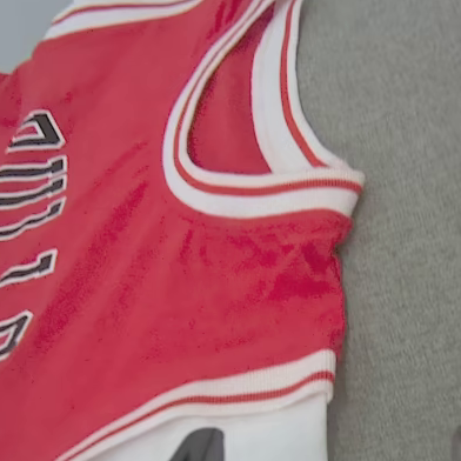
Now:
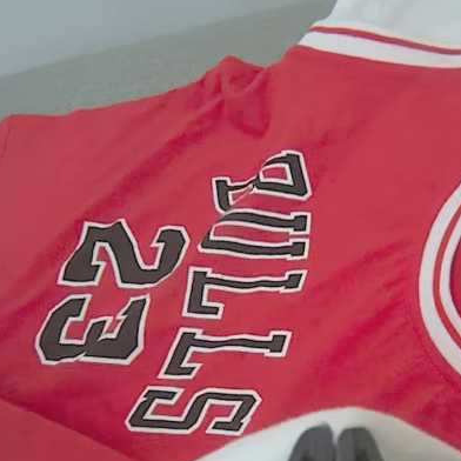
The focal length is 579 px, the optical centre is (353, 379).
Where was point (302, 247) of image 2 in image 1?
[61, 182]
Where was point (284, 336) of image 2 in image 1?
[50, 255]
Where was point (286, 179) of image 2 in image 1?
[37, 133]
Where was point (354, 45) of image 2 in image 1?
[85, 20]
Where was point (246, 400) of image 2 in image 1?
[20, 322]
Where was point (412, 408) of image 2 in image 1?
[168, 259]
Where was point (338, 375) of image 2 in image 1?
[99, 262]
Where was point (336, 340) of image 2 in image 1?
[96, 234]
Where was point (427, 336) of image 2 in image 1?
[172, 196]
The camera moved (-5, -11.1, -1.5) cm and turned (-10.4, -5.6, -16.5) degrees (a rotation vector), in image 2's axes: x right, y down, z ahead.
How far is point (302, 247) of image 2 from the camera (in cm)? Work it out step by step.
Same point in image 1: (61, 182)
Lens distortion: small
Without the rotation = (61, 182) rotated by (10.4, 5.6, 16.5) degrees = (190, -6)
Shift in y = -6 - 247 = -253 px
Pixels from centre = -6 - 379 = -385 px
Depth = (focal length · move down - pixels from centre · move ahead) / shift = (579 · (-11.1) - (-385) · (-1.5)) / (-253) = (-6426.9 - 577.5) / (-253) = -7004.4 / (-253) = 27.7 cm
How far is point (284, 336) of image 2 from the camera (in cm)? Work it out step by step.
Same point in image 1: (50, 255)
Lens distortion: small
Without the rotation = (50, 255) rotated by (10.4, 5.6, 16.5) degrees = (163, 71)
Shift in y = 71 - 336 = -265 px
Pixels from centre = 71 - 379 = -308 px
Depth = (focal length · move down - pixels from centre · move ahead) / shift = (579 · (-11.1) - (-308) · (-1.5)) / (-265) = (-6426.9 - 462) / (-265) = -6888.9 / (-265) = 26.0 cm
